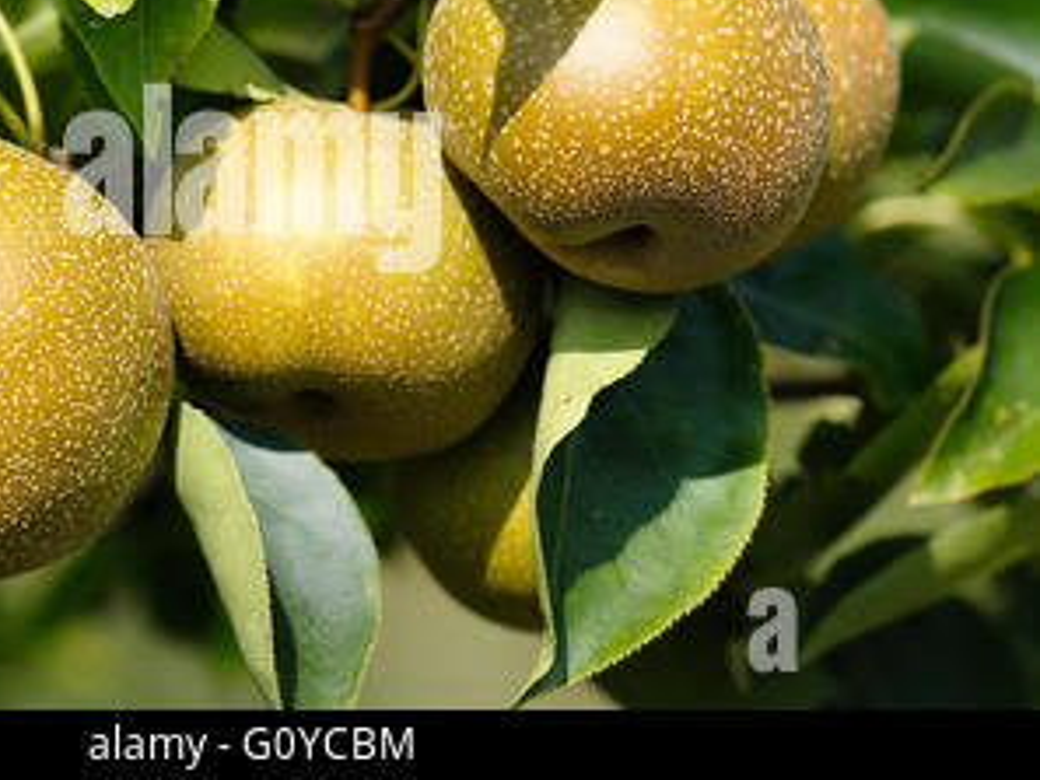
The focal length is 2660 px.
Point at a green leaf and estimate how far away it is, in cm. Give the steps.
Pixel: (646, 473)
Endpoints: (590, 673), (695, 295)
Apparent span = √((695 - 590)² + (673 - 295)²) = 392 px
Actual span ≈ 7.5 cm
Depth = focal length · actual span / apparent span = 2660 · 7.5 / 392 = 50.9 cm
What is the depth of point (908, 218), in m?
0.627
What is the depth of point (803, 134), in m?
0.470
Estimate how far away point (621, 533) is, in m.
0.503
